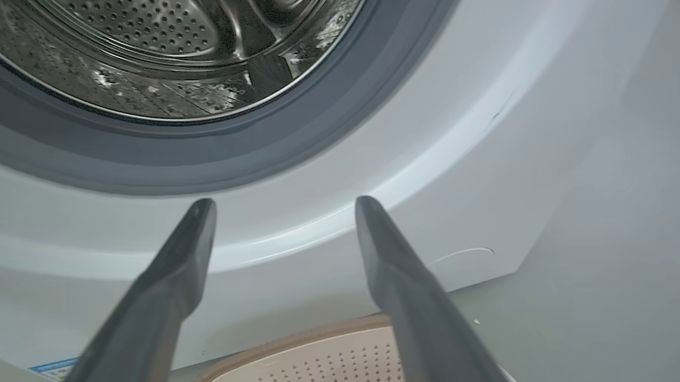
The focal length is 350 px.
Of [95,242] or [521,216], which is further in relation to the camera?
[521,216]

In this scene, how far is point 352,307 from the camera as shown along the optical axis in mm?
426

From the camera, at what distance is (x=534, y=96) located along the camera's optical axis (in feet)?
0.878

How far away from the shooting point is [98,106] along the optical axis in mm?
258

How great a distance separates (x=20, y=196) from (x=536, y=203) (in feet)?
1.457

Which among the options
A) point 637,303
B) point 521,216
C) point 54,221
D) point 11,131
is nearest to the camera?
point 11,131

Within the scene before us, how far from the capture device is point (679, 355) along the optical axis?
17.90 inches

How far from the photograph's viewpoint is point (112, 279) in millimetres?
282

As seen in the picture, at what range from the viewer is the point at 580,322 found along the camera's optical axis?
0.491m

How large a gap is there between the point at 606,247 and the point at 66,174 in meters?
0.671

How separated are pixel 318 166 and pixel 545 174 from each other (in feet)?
0.677

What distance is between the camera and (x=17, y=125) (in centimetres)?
19.1

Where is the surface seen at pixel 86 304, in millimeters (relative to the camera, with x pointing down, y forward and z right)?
(106, 300, -232)

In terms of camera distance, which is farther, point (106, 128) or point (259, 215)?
point (259, 215)

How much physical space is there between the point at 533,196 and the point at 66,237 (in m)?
0.415

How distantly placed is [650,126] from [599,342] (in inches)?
18.24

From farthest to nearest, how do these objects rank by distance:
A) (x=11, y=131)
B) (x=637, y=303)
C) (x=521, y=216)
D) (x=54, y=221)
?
(x=637, y=303), (x=521, y=216), (x=54, y=221), (x=11, y=131)

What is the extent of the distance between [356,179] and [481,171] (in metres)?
0.103

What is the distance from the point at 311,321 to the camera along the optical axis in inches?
17.03

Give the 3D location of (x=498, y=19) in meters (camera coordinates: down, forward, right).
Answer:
(-0.108, 0.232, 0.098)

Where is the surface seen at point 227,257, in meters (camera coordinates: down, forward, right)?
(0.061, 0.315, -0.102)

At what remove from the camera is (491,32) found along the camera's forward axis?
238 millimetres

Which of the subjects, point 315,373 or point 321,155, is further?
point 315,373
